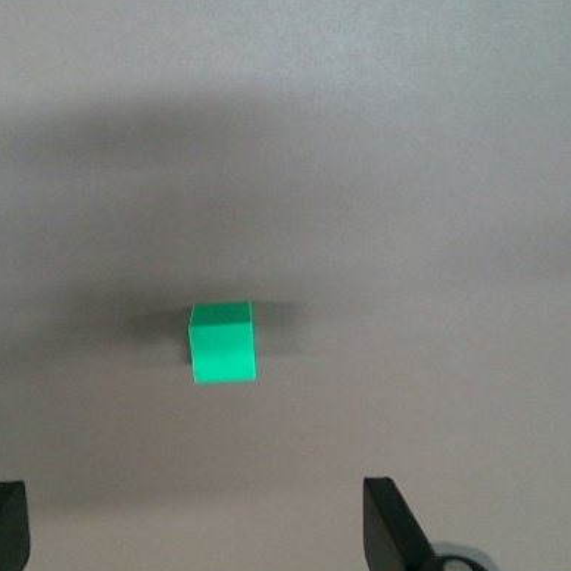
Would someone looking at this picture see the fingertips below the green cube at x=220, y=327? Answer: Yes.
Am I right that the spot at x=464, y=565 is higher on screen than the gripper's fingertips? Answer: No.
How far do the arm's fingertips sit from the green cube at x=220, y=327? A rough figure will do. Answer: The gap between the jaw tips and the green cube at x=220, y=327 is about 6 in.
